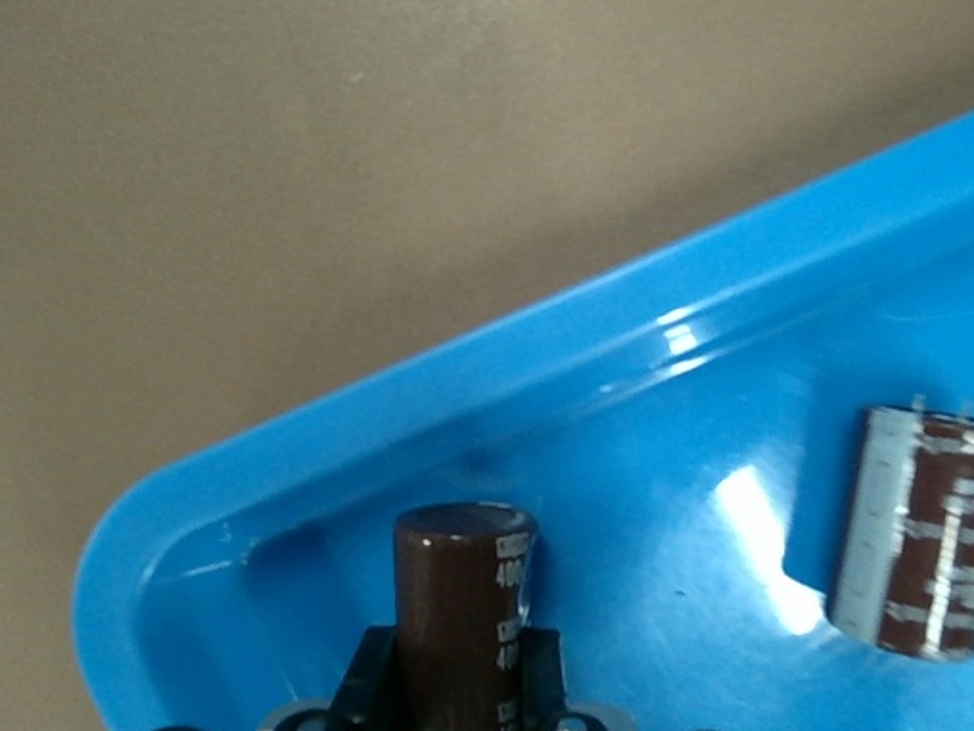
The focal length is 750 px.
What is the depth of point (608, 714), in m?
0.15
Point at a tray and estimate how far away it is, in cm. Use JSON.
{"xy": [668, 407], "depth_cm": 16.4}
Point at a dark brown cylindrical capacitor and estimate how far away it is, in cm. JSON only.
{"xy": [459, 553], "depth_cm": 13.8}
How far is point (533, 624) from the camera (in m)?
0.17
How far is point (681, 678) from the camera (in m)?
0.17
